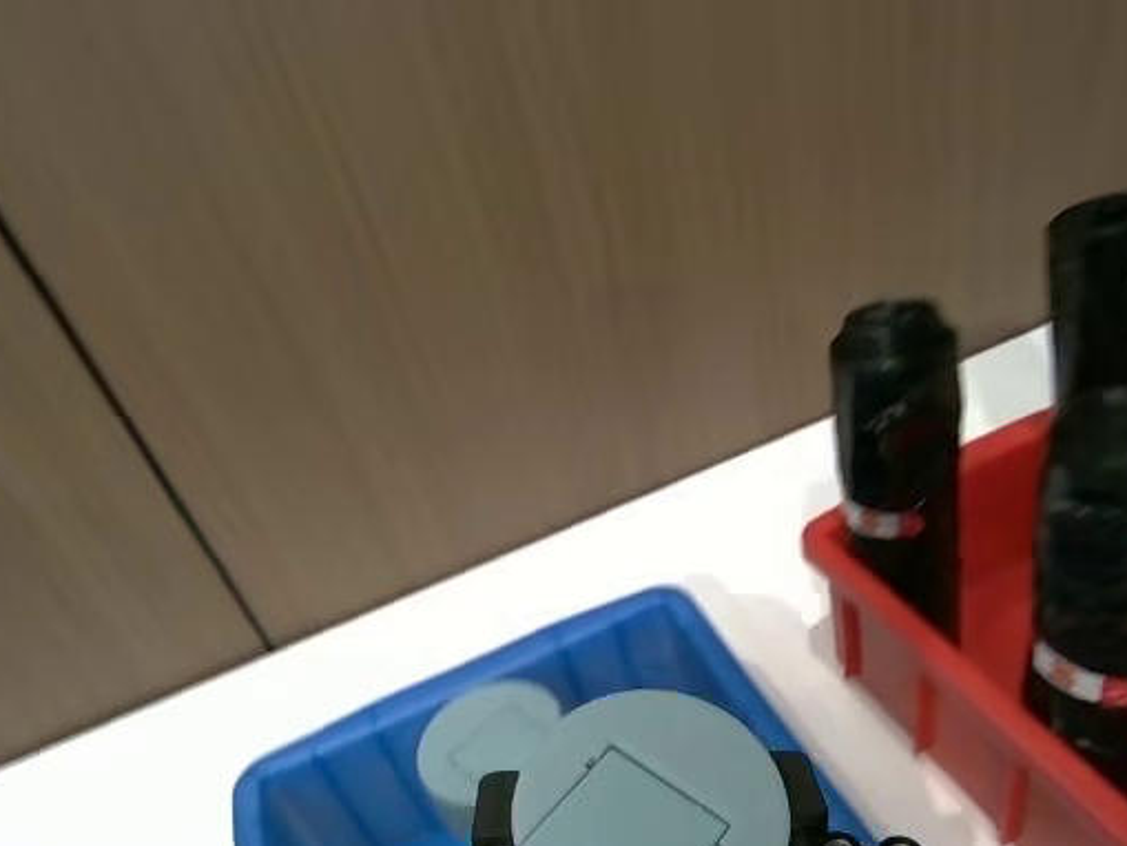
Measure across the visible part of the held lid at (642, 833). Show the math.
Physical size ≈ 5.0 cm
Opposite edges: (515, 844), (789, 822)
Size in the image = √((789 - 515)² + (844 - 822)²) = 275 px
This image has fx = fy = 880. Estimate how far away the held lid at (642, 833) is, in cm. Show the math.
Depth = focal length · physical size / size in the image = 880 · 5.0 / 275 = 16.0 cm
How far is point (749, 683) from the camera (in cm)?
28.9
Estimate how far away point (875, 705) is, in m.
0.359
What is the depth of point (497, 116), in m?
0.385
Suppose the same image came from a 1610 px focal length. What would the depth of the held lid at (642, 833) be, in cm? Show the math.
Depth = focal length · physical size / size in the image = 1610 · 5.0 / 275 = 29.3 cm
